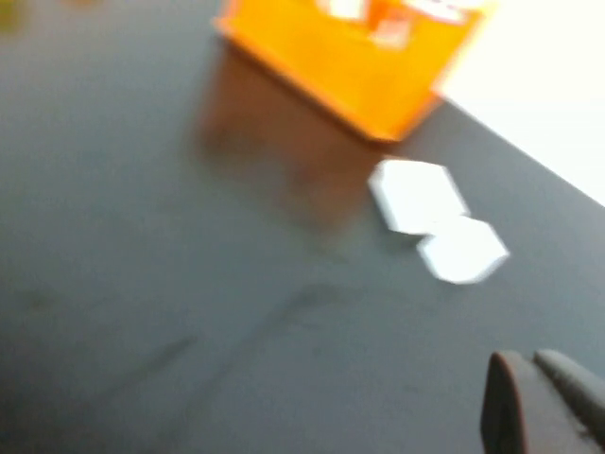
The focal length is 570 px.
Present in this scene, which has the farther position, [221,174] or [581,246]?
[581,246]

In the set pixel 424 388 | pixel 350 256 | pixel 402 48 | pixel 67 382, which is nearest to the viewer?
pixel 67 382

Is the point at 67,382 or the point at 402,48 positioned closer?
the point at 67,382

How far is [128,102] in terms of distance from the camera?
16.63 inches

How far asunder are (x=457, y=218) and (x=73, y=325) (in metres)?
0.31

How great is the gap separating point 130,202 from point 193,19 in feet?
0.81

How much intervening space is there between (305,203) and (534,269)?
0.651 feet

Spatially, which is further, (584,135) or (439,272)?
(584,135)

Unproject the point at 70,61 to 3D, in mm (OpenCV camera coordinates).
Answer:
(-170, -131, 427)

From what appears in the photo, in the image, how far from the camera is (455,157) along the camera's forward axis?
1.772ft

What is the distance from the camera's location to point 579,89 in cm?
56.0

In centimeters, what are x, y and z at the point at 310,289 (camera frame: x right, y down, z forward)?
(0.6, 3.3, 36.8)

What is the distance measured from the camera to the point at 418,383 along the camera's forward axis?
13.80 inches

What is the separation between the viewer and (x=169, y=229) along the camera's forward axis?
14.15 inches

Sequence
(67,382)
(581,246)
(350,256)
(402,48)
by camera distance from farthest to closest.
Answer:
1. (581,246)
2. (402,48)
3. (350,256)
4. (67,382)

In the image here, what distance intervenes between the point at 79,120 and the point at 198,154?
0.08 metres

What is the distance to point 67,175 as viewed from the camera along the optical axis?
1.174 ft

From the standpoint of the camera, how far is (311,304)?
36.1 centimetres

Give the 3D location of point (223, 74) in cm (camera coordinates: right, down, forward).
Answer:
(-6.6, -14.1, 49.1)

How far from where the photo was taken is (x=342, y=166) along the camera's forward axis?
1.532 ft

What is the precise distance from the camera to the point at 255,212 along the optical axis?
39.6cm

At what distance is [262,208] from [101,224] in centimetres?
10.9

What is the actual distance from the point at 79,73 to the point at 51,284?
190 millimetres
